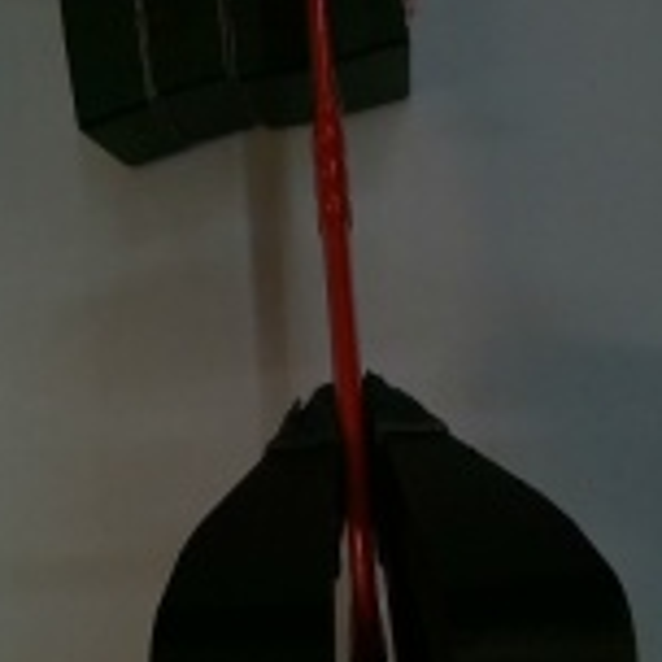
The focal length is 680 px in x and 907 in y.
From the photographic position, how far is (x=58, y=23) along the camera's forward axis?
0.231m

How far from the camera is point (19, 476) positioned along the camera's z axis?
0.223 meters

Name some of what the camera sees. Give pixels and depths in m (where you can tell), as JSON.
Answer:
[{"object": "roll", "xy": [185, 6], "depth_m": 0.184}, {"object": "knife", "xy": [324, 137]}]

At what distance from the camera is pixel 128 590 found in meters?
0.215

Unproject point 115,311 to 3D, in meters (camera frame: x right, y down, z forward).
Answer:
(-0.071, -0.005, 0.222)

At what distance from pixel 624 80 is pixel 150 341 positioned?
160 mm

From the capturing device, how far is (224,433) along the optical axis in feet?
0.707

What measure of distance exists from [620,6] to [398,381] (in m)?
0.109

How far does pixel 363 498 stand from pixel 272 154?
12.9cm

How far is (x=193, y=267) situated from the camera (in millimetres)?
220

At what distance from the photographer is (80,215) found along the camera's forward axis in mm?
226

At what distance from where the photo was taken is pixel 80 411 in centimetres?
22.1

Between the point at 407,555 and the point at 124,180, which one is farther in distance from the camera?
the point at 124,180

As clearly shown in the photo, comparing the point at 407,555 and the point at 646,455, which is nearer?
the point at 407,555

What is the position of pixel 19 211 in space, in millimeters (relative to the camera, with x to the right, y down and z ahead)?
(-105, -30, 228)

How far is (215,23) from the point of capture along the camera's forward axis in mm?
182
